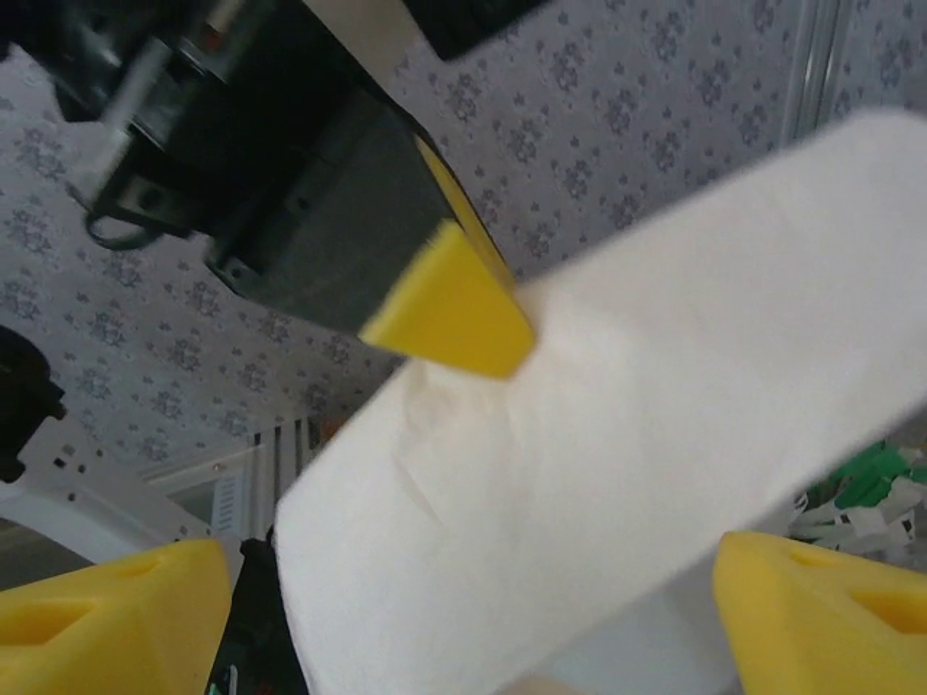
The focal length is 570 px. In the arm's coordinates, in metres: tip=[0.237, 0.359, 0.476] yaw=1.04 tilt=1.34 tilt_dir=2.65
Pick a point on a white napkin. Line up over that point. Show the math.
White napkin: pixel (739, 340)
Spot straight below the gripper: (510, 673)
Error right in the image ≈ 0.060 m
Error up in the image ≈ 0.047 m
Image right, in the arm's axes = (cos(yaw), sin(yaw)) = (cos(1.04), sin(1.04)) = (0.506, 0.862)
Image up, in the arm's axes = (-sin(yaw), cos(yaw)) = (-0.862, 0.506)
Move = error right * image right + error up * image up = 0.060 * (0.506, 0.862) + 0.047 * (-0.862, 0.506) = (-0.010, 0.076) m
Goal = tip + move = (0.237, 0.359) + (-0.010, 0.076) = (0.227, 0.435) m
Distance to move = sqrt((-0.010)^2 + 0.076^2) = 0.077 m
Already lined up (within 0.02 m)? 0.077 >= 0.02, so no
